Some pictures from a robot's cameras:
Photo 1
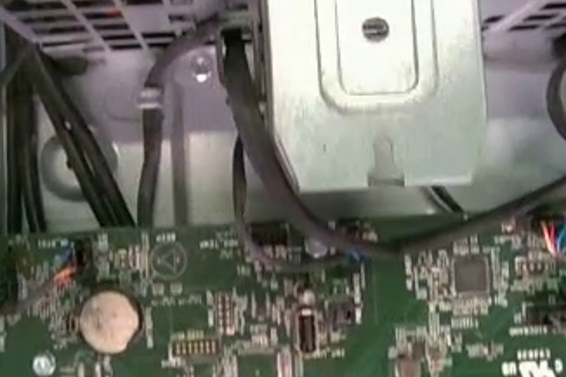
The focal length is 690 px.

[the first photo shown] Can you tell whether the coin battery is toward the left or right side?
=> left
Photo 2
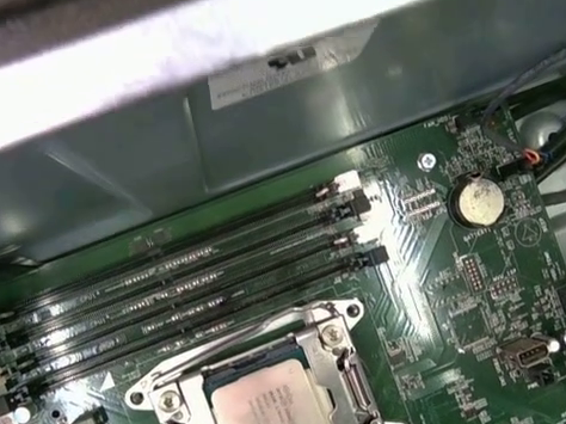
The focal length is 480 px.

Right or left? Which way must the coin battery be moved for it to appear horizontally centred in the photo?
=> left
